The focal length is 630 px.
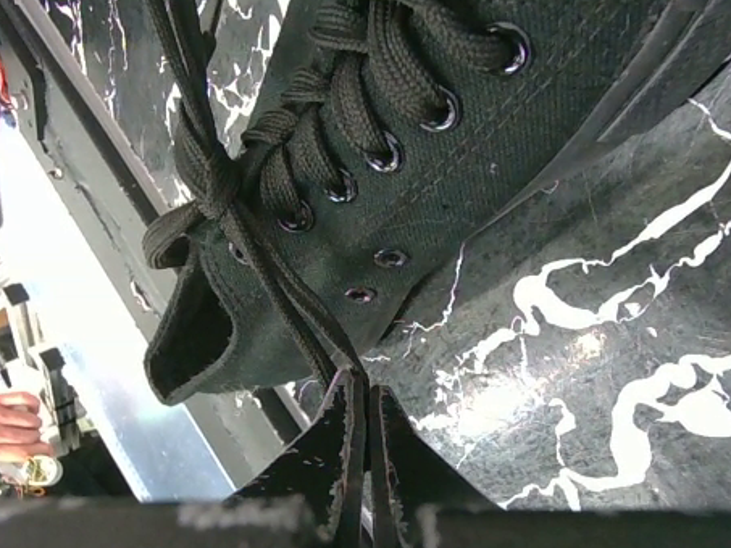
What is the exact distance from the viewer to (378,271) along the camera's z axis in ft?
0.52

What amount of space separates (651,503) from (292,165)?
5.26 inches

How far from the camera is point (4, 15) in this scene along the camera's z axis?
446 millimetres

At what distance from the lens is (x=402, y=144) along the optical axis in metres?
0.12

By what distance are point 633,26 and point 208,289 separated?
0.521 feet

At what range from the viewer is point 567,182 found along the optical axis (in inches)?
6.16

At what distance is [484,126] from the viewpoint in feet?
0.38

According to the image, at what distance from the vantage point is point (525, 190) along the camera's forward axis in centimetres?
13.2

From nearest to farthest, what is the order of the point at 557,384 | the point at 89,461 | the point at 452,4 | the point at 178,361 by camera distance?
the point at 452,4
the point at 557,384
the point at 178,361
the point at 89,461

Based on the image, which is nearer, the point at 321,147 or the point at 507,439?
the point at 321,147

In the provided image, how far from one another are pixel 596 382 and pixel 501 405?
0.133 feet

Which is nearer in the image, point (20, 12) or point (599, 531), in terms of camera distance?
point (599, 531)

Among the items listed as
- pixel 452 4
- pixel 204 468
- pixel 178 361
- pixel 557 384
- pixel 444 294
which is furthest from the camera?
pixel 204 468

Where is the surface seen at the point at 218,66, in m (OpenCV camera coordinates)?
(-0.059, -0.084, 0.262)

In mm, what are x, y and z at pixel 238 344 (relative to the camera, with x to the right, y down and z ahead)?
(-38, 21, 190)

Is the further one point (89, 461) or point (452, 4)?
point (89, 461)

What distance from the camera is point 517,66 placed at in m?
0.10

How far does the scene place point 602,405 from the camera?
17.2cm

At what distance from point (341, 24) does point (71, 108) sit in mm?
352

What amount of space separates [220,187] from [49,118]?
0.38 metres

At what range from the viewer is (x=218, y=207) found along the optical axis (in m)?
0.14

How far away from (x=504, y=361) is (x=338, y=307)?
5.9 cm

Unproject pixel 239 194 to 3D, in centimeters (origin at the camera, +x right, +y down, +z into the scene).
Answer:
(-2.9, -1.8, 14.8)
